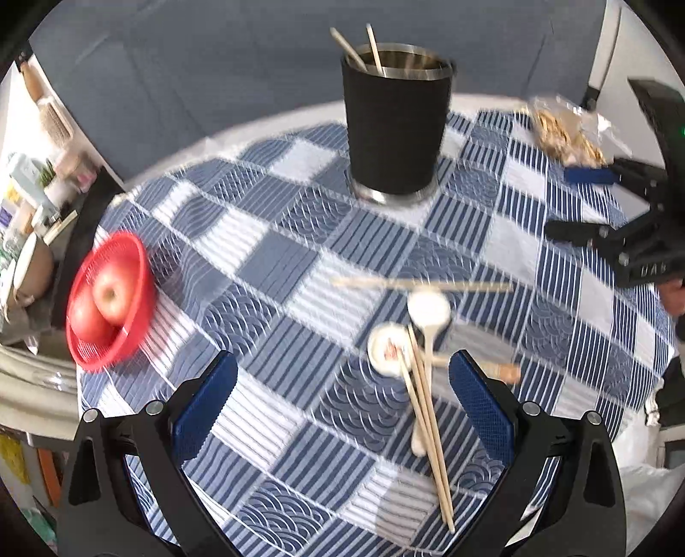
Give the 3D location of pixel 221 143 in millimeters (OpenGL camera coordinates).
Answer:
(-230, 259, -420)

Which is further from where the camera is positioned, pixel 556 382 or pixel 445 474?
pixel 556 382

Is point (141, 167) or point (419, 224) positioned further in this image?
point (141, 167)

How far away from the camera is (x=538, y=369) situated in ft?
0.662

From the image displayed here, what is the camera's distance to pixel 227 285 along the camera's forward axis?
0.888 ft

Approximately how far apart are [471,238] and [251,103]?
0.412 m

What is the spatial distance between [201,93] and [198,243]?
27.4 cm

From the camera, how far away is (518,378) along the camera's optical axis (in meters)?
0.199

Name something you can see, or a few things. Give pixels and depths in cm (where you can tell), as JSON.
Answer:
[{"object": "blue-and-white patterned tablecloth", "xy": [274, 266], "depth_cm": 27.6}, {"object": "black steel-rimmed cup", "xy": [395, 124], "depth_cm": 20.0}, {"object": "dark shelf", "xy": [81, 214]}]

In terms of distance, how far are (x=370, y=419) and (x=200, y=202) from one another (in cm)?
34.8

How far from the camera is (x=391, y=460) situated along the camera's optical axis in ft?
0.610

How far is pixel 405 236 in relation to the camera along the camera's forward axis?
27.8 cm

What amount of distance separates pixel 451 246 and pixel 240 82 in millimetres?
411

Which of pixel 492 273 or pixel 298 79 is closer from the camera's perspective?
pixel 492 273

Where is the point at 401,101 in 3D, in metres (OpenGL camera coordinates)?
(0.049, 0.145, -0.176)

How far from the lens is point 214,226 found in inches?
12.13

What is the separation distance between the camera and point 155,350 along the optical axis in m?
0.243

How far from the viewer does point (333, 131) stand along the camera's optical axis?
1.217 feet
